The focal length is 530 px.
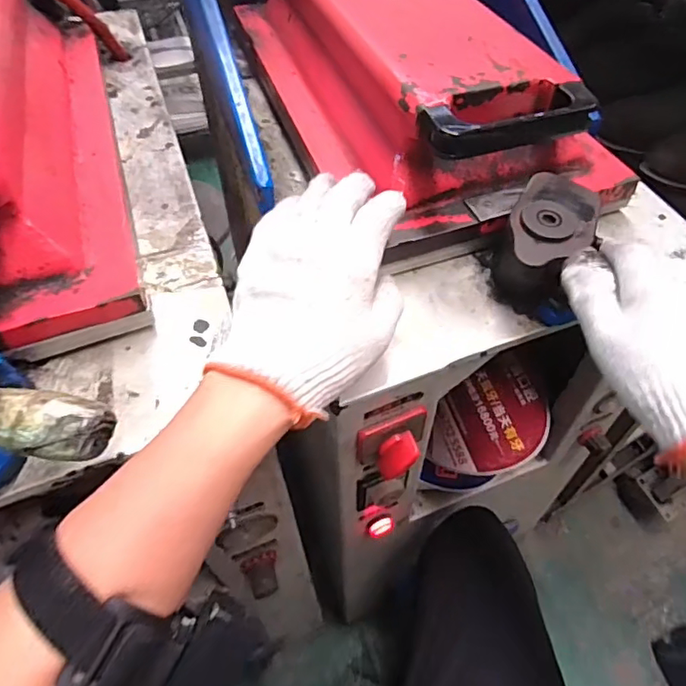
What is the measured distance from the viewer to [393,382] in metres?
0.407

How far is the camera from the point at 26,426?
316 millimetres

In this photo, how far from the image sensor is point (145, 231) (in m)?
0.498

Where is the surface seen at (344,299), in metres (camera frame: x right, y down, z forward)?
(0.003, -0.028, 0.308)

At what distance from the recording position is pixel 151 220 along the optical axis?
1.658 feet

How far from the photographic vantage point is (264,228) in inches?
13.44

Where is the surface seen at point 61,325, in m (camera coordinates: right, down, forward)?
(-0.195, -0.018, 0.394)

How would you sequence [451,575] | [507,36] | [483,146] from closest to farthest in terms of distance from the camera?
[483,146] < [507,36] < [451,575]

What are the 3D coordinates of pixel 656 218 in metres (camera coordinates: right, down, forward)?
(0.314, -0.127, 0.490)

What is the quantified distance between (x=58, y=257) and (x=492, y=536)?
1.876 ft

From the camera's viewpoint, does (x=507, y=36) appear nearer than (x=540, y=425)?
Yes

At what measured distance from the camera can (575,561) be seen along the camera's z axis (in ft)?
3.740

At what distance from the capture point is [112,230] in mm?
435

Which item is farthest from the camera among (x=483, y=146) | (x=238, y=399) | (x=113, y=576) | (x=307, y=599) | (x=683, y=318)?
(x=307, y=599)

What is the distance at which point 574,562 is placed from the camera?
3.739 feet

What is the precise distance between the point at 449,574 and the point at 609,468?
60.5cm

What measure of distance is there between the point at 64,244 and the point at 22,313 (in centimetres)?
5.6

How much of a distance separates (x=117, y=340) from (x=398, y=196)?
24.3 cm

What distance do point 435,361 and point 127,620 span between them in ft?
0.816

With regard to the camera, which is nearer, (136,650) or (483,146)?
(136,650)

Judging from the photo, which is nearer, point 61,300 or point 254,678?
point 61,300

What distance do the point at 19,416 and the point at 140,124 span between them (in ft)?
1.353

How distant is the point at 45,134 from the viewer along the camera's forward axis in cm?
46.7
